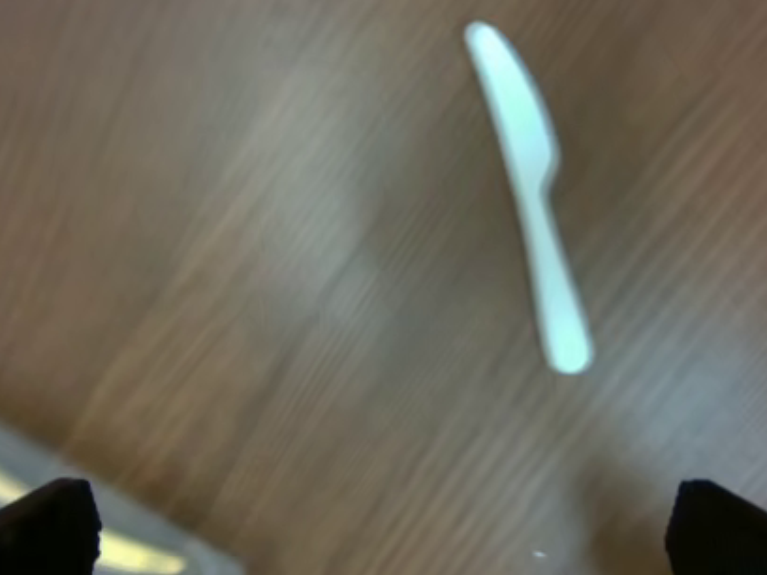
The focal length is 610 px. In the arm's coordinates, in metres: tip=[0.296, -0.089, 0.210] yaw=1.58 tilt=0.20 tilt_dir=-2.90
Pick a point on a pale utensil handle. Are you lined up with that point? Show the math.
Pale utensil handle: pixel (559, 309)
Where the gripper would land: (395, 256)
Error right in the picture ~ 0.084 m
Error up in the picture ~ -0.026 m
Picture right, in the arm's axes = (cos(yaw), sin(yaw)) = (cos(1.58), sin(1.58)) = (-0.009, 1.000)
Picture up, in the arm's axes = (-sin(yaw), cos(yaw)) = (-1.000, -0.009)
Move = error right * picture right + error up * picture up = 0.084 * (-0.009, 1.000) + (-0.026) * (-1.000, -0.009) = (0.025, 0.084) m
New position = tip + move = (0.296, -0.089) + (0.025, 0.084) = (0.321, -0.005) m
Distance to move = sqrt(0.025**2 + 0.084**2) = 0.088 m
Lined up (within 0.02 m)? 0.088 >= 0.02, so no
